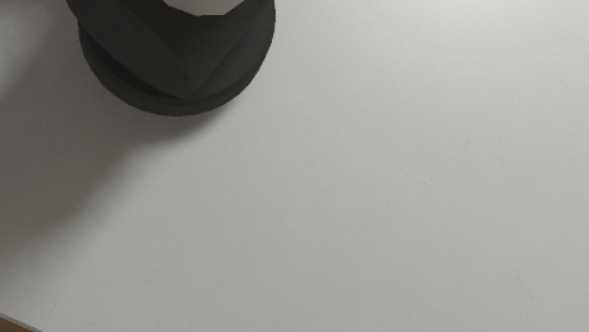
Need depth of point x=14, y=259 from the camera. No need to be exact. Write numbers in words.
Answer: Six hundred sixty-seven millimetres
Compute the depth of point x=256, y=30 in camera coordinates. No need to be exact. Write numbers in words.
Answer: Seven hundred millimetres
I want to know how far point x=82, y=30 is from the camera. No need to be exact. Write numbers in words.
Answer: Six hundred seventy-eight millimetres
Does point x=237, y=301 lie beyond 1000 millimetres of the camera? Reply YES or NO.
Answer: NO
